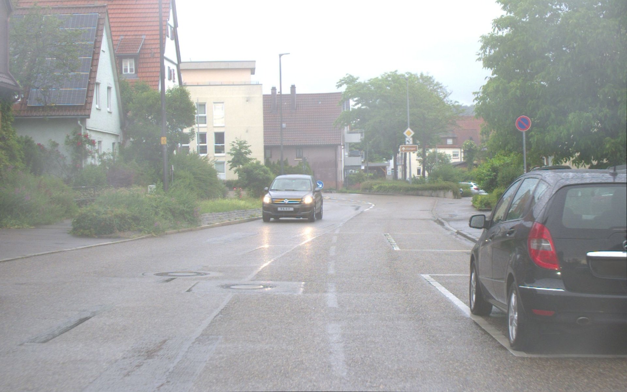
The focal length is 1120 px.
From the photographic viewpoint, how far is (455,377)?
28.4 ft

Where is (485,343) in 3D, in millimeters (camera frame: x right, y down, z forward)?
(1607, 1388, 10311)

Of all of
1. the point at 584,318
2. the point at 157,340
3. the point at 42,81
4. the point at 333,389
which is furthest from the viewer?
the point at 42,81

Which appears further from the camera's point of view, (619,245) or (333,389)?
(619,245)

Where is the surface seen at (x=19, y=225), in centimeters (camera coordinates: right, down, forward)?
(-758, 87, 2901)

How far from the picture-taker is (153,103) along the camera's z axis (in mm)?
51462

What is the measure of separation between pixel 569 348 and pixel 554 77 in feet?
86.3

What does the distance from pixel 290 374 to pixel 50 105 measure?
37970 mm

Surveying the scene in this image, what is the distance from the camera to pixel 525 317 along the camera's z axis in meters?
9.70

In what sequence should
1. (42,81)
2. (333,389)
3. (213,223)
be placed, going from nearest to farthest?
1. (333,389)
2. (213,223)
3. (42,81)

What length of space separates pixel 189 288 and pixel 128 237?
11.8 metres

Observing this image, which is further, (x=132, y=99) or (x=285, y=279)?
(x=132, y=99)

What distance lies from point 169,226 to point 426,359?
18.8 meters

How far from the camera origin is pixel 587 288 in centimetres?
932

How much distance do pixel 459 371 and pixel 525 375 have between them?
630mm

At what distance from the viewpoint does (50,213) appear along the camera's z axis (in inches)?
1178

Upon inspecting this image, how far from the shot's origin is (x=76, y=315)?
1205 cm

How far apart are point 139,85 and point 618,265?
1826 inches

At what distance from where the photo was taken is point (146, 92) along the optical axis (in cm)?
5112

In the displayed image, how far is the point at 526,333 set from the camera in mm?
9790

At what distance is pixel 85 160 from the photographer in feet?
147

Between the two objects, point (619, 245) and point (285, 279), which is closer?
point (619, 245)

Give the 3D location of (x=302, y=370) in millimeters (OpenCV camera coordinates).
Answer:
(-72, 1397, 8836)
